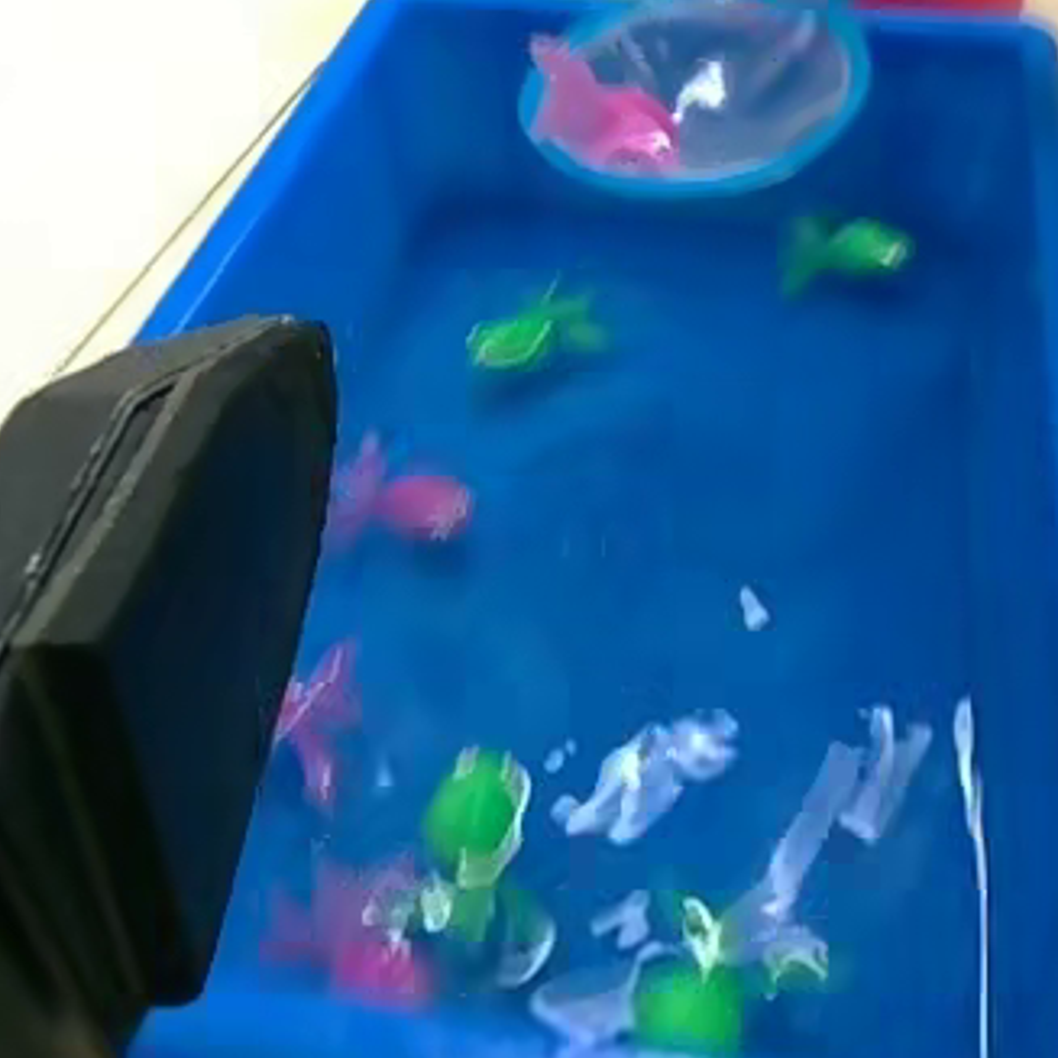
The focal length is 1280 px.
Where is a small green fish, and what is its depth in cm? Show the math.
Position in the image: (862, 247)
Edge pixels: (784, 255), (910, 255)
Span in pixels = 910 − 784 = 126 px
Physical span ≈ 3.6 cm
Depth = focal length × physical span ÷ span in pixels = 1280 × 3.6 ÷ 126 = 36.6 cm
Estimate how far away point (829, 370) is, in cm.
33.6
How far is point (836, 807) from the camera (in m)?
0.246
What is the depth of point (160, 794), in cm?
6.4
